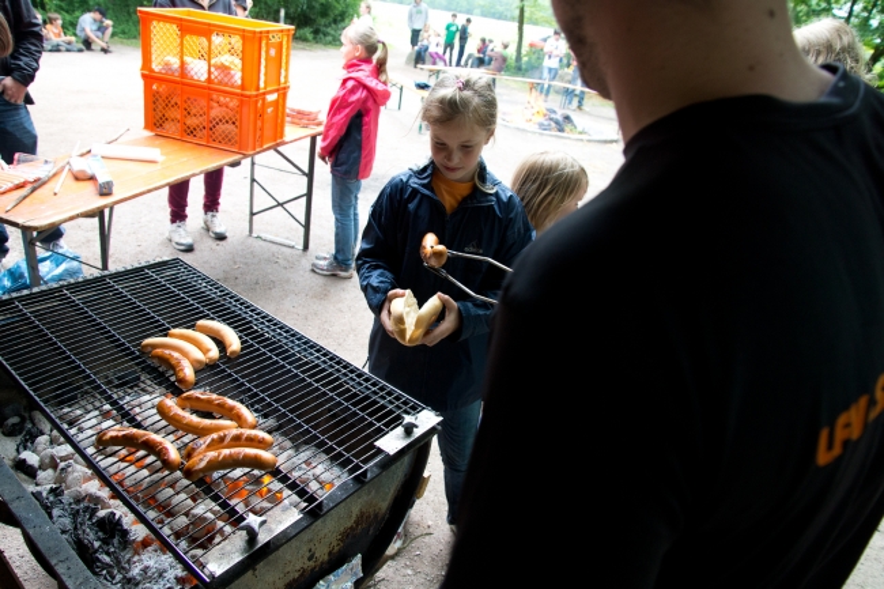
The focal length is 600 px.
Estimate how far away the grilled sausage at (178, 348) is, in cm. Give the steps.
Opposite edges: (142, 341), (206, 363)
Real size ~ 29.3 cm
Size in pixels = sqrt((206 - 142)**2 + (363 - 341)**2) = 68 px
Distance = focal length * real size / size in pixels = 600 * 29.3 / 68 = 258.5 cm
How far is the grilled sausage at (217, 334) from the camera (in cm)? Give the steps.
Opposite edges: (199, 320), (240, 353)
Real size ~ 24.0 cm
Size in pixels = sqrt((240 - 199)**2 + (353 - 320)**2) = 53 px
Distance = focal length * real size / size in pixels = 600 * 24.0 / 53 = 271.7 cm
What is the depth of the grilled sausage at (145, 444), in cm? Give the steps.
Opposite edges: (99, 433), (181, 462)
Real size ~ 31.8 cm
Size in pixels = sqrt((181 - 99)**2 + (462 - 433)**2) = 87 px
Distance = focal length * real size / size in pixels = 600 * 31.8 / 87 = 219.3 cm
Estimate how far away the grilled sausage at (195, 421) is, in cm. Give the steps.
Opposite edges: (159, 400), (235, 428)
Real size ~ 31.1 cm
Size in pixels = sqrt((235 - 159)**2 + (428 - 400)**2) = 81 px
Distance = focal length * real size / size in pixels = 600 * 31.1 / 81 = 230.4 cm
